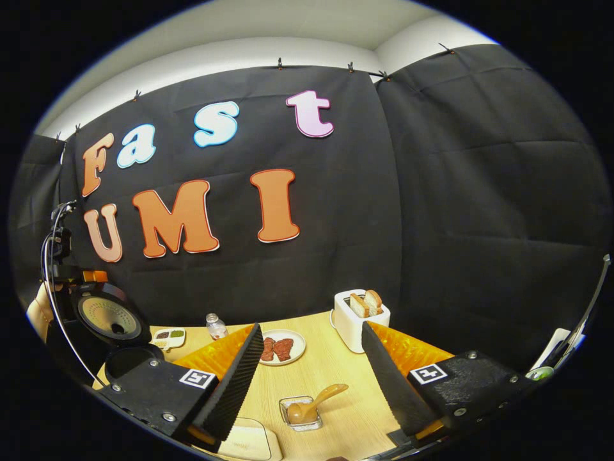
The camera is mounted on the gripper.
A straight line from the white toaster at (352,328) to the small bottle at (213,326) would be 43.5 cm long.
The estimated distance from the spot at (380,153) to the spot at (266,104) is 57.0 cm.
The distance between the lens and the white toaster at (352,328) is 53.0 cm.
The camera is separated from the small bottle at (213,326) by 54.4 cm.
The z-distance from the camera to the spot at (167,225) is 69.7 cm.
